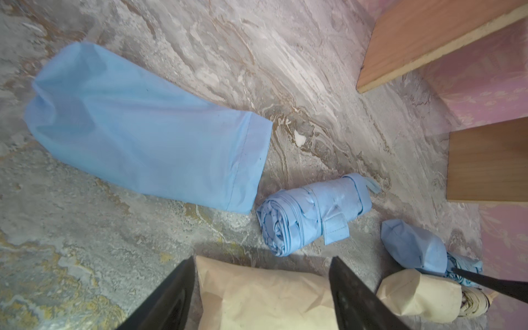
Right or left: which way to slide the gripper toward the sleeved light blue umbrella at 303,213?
right
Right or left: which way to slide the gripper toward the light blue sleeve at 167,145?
left
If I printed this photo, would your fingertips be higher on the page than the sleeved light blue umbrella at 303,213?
no
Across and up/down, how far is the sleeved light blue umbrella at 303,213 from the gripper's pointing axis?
right 0.039 meters, then down 0.030 meters
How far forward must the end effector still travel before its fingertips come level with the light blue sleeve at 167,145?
approx. 0.077 meters
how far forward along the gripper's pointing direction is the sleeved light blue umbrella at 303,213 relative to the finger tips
approx. 0.072 meters
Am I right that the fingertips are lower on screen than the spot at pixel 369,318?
no
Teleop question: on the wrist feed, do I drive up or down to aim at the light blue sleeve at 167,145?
up
